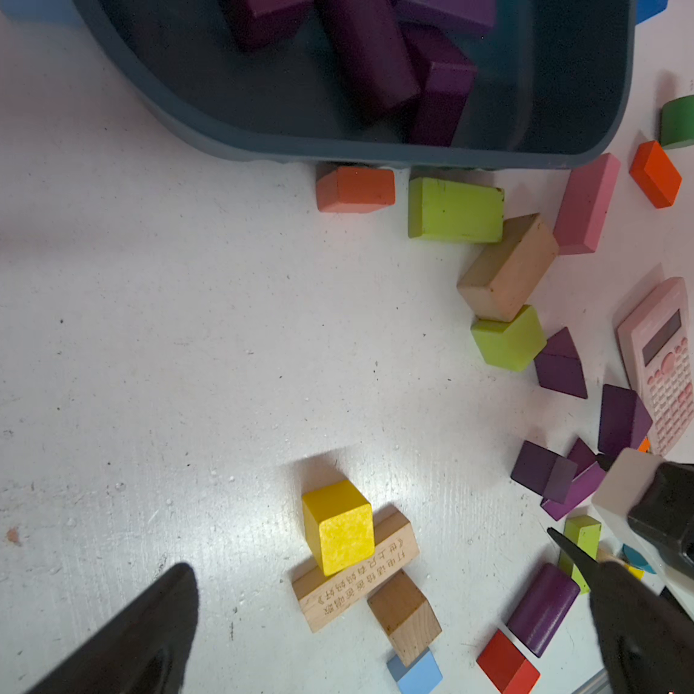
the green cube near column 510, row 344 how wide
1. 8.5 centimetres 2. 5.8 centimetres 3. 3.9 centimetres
3. 3.9 centimetres
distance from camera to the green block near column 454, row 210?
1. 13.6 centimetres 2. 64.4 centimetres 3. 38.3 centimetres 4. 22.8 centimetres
4. 22.8 centimetres
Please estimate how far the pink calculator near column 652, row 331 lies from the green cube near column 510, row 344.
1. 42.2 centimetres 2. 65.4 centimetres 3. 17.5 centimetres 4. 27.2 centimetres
3. 17.5 centimetres
